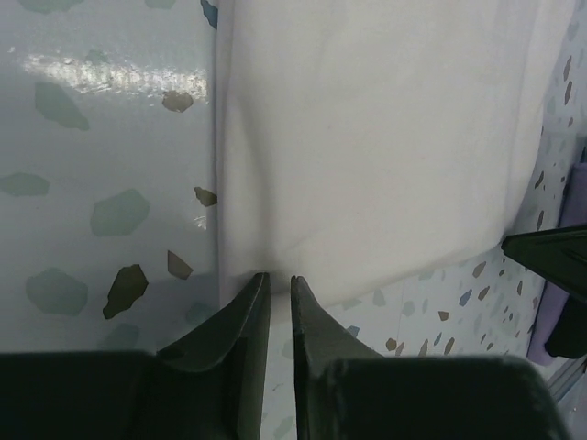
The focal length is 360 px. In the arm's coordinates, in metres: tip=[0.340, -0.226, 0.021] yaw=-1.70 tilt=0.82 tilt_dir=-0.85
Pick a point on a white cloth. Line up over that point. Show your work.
White cloth: pixel (380, 121)
Where the gripper would land: (271, 277)
Offset right in the image ≈ 0.059 m
Offset up in the image ≈ 0.065 m
Image right, in the arm's axes = (cos(yaw), sin(yaw)) = (cos(-1.70), sin(-1.70)) = (-0.129, -0.992)
Image up, in the arm's axes = (-sin(yaw), cos(yaw)) = (0.992, -0.129)
Move = offset right × image right + offset up × image up = 0.059 × (-0.129, -0.992) + 0.065 × (0.992, -0.129) = (0.057, -0.067) m
Target = tip + move = (0.340, -0.226) + (0.057, -0.067) = (0.397, -0.293) m
Distance to move = √(0.057² + (-0.067)²) = 0.088 m
Lined up before the move (within 0.02 m)? 0.088 ≥ 0.02, so no
